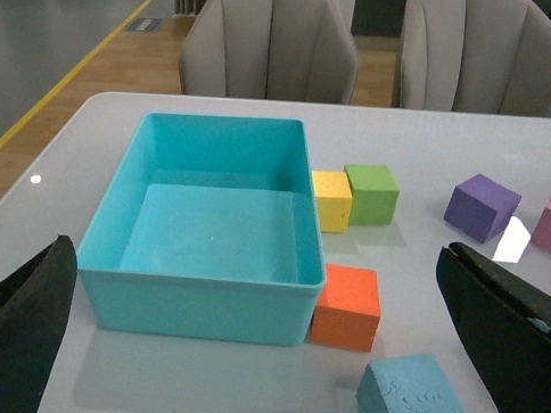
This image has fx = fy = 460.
### Relative to the gripper, where exactly is the block at column 403, row 391: left/right, above/below, ahead/behind? (Unit: centimeters) Roughly is fine.
15 to the right; 27 down; 14 forward

